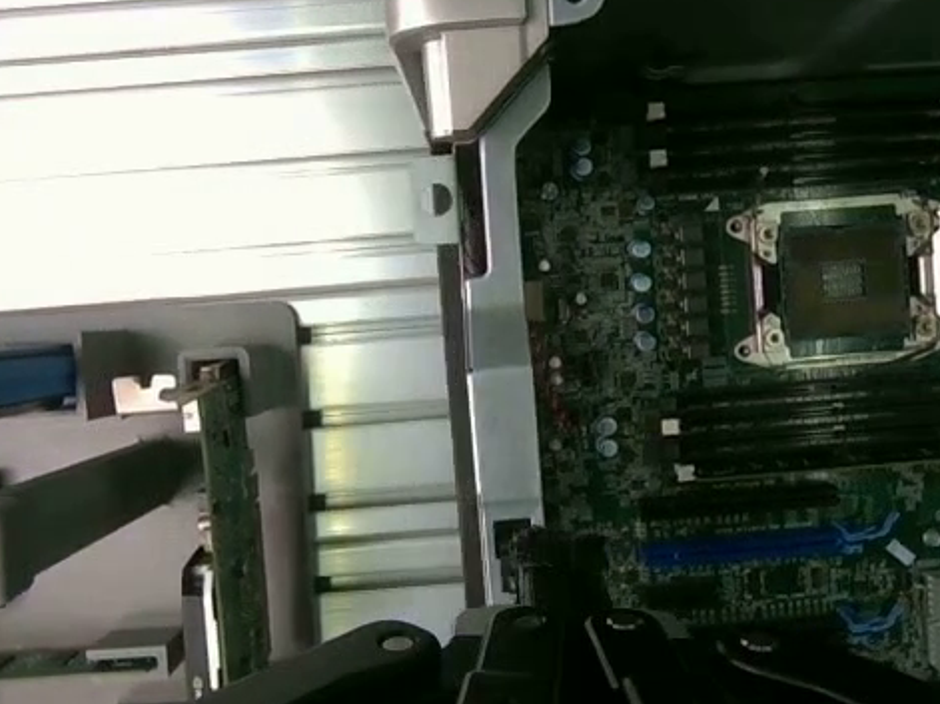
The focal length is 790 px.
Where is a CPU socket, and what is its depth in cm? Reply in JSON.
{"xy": [843, 272], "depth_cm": 35.3}
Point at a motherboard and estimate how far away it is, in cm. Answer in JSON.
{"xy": [839, 312], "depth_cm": 35.3}
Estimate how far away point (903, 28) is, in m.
0.298
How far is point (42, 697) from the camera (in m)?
0.367
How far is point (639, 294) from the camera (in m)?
0.352
